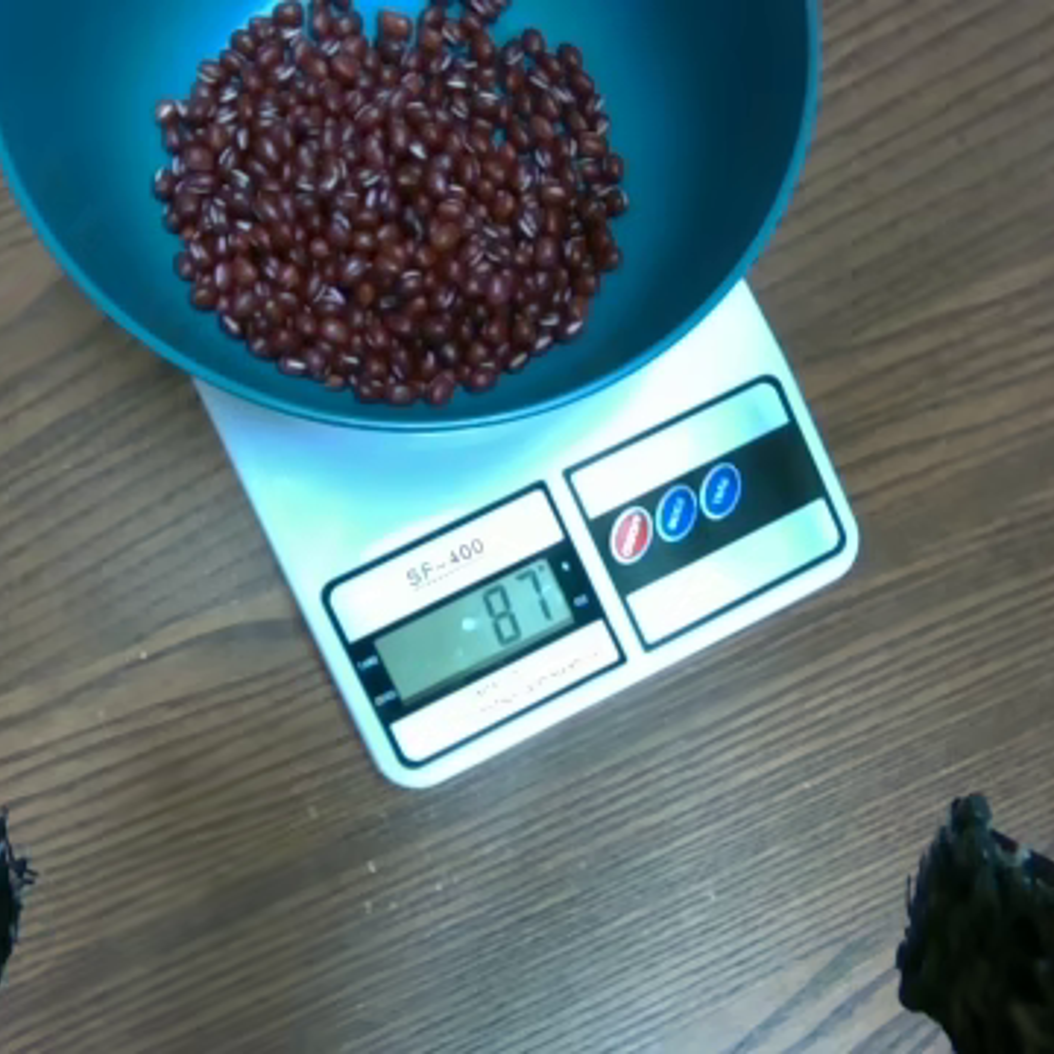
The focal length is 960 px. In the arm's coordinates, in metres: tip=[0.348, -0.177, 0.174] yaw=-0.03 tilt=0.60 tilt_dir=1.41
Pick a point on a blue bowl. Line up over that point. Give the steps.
Blue bowl: pixel (701, 68)
Going straight down, the gripper lands at: (423, 736)
Offset right in the image ≈ 0.063 m
Offset up in the image ≈ 0.164 m
Image right, in the arm's axes = (cos(yaw), sin(yaw)) = (cos(-0.03), sin(-0.03)) = (1.000, -0.030)
Image up, in the arm's axes = (-sin(yaw), cos(yaw)) = (0.030, 1.000)
Move = offset right × image right + offset up × image up = 0.063 × (1.000, -0.030) + 0.164 × (0.030, 1.000) = (0.068, 0.162) m
Target = tip + move = (0.348, -0.177) + (0.068, 0.162) = (0.416, -0.015) m
Distance to move = √(0.068² + 0.162²) = 0.176 m
Lined up before the move (within 0.02 m)? 0.176 ≥ 0.02, so no
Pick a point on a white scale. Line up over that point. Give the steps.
White scale: pixel (519, 557)
Going straight down, the gripper lands at: (423, 736)
Offset right in the image ≈ 0.025 m
Offset up in the image ≈ 0.049 m
Image right, in the arm's axes = (cos(yaw), sin(yaw)) = (cos(-0.03), sin(-0.03)) = (1.000, -0.030)
Image up, in the arm's axes = (-sin(yaw), cos(yaw)) = (0.030, 1.000)
Move = offset right × image right + offset up × image up = 0.025 × (1.000, -0.030) + 0.049 × (0.030, 1.000) = (0.026, 0.048) m
Target = tip + move = (0.348, -0.177) + (0.026, 0.048) = (0.374, -0.129) m
Distance to move = √(0.026² + 0.048²) = 0.055 m
Lined up before the move (within 0.02 m)? 0.055 ≥ 0.02, so no
